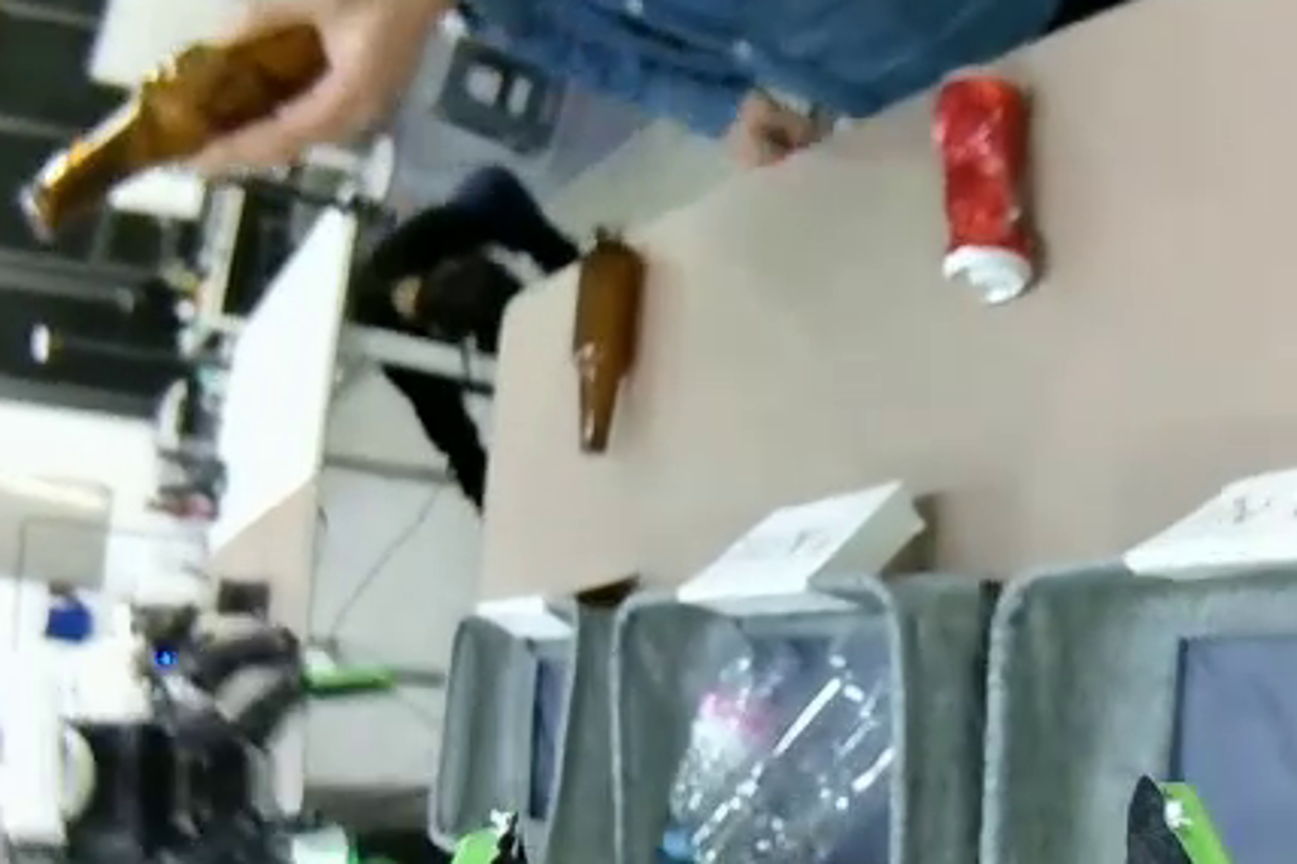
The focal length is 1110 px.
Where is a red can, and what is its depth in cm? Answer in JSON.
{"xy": [977, 113], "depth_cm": 59.8}
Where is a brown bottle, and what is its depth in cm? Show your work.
Pixel: (613, 268)
Opposite edges: (596, 450), (614, 235)
Size in the image = √((614 − 596)² + (450 − 235)²) = 216 px
Physical size ≈ 19.3 cm
Depth = focal length × physical size ÷ size in the image = 1110 × 19.3 ÷ 216 = 99.2 cm
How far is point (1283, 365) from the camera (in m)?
0.484
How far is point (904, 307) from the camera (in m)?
0.697
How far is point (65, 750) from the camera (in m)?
0.386
